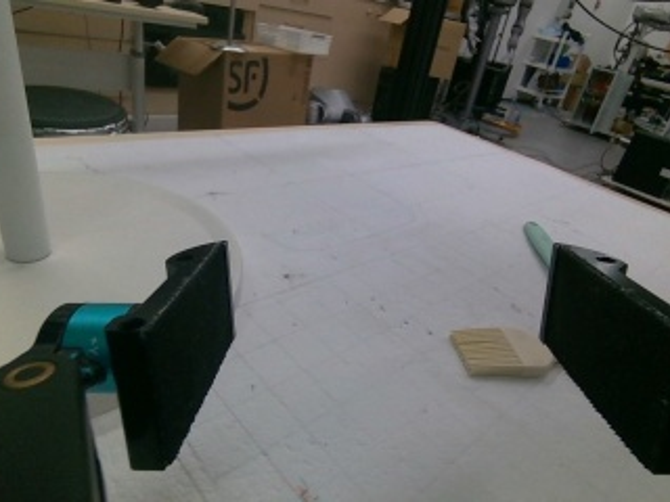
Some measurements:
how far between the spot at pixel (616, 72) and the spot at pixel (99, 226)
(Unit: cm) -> About 532.9 centimetres
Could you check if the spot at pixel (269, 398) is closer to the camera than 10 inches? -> Yes
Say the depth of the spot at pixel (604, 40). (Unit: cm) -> About 470.2 centimetres
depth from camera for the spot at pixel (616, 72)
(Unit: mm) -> About 4372 millimetres
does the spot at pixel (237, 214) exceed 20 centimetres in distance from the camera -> Yes
